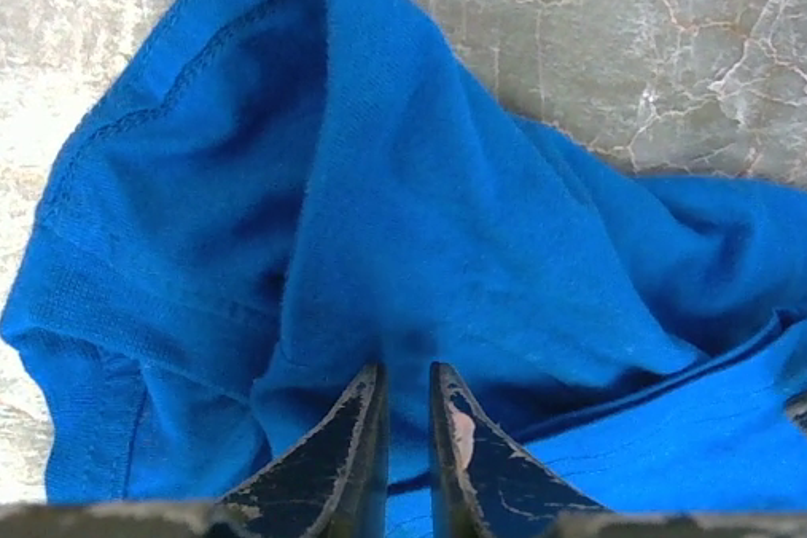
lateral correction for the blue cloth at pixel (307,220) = Left: 16 millimeters.
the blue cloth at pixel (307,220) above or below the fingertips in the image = Above.
